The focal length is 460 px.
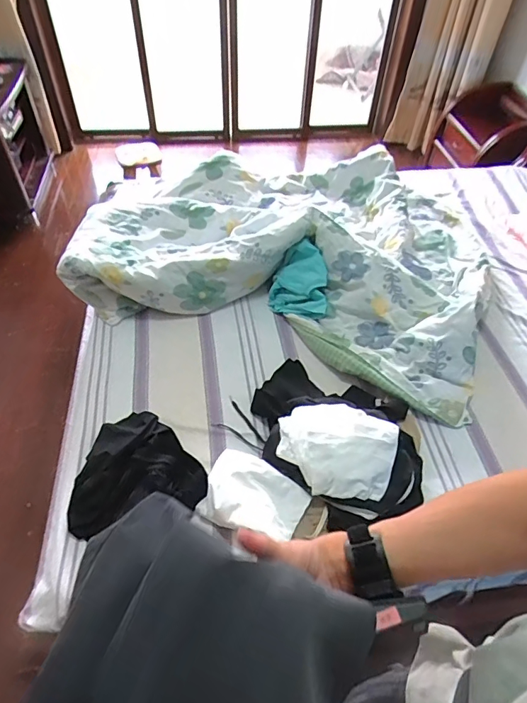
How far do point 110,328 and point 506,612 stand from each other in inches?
50.35

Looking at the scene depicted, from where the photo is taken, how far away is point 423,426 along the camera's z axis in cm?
123.9

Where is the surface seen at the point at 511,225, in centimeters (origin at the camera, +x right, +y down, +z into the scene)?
(97.1, -49.5, 178.5)

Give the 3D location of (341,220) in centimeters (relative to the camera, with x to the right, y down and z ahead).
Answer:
(31.0, -52.2, 182.4)

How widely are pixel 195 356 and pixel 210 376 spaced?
0.094 metres

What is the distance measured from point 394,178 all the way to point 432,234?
0.265 metres

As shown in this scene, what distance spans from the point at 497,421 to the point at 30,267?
199.9 cm

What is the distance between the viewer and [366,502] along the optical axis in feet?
3.405

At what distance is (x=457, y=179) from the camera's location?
203.4 cm

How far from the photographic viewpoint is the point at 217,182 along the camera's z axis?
181.5 cm

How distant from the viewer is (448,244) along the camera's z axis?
1732mm

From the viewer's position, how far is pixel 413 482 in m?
1.104

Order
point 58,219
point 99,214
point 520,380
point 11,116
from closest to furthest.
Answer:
point 520,380, point 99,214, point 11,116, point 58,219

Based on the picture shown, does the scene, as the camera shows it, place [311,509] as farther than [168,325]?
No

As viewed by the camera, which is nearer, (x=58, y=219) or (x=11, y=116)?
(x=11, y=116)

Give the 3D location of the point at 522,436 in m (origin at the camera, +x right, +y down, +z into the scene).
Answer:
(0.712, 0.233, 1.254)

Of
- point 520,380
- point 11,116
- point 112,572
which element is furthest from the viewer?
point 11,116

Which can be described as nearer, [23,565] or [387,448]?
[387,448]

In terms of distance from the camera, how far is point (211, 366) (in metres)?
1.358

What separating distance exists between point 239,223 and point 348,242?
0.471 metres

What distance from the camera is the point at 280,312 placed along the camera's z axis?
1512 mm

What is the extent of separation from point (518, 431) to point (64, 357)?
5.247 feet

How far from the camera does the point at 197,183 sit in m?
1.818
